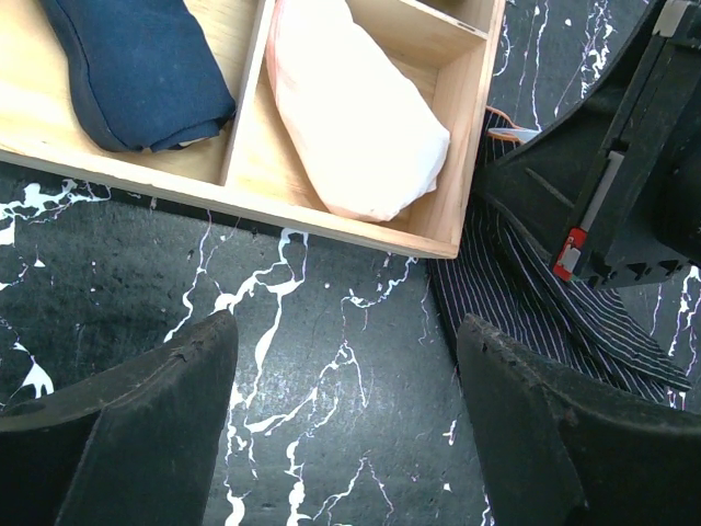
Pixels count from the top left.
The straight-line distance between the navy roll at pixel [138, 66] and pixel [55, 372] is 14.3 centimetres.
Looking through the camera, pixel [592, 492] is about 6.6 centimetres away.
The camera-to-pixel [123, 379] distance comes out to 9.0 centimetres.
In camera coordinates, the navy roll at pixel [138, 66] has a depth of 18.7 centimetres.
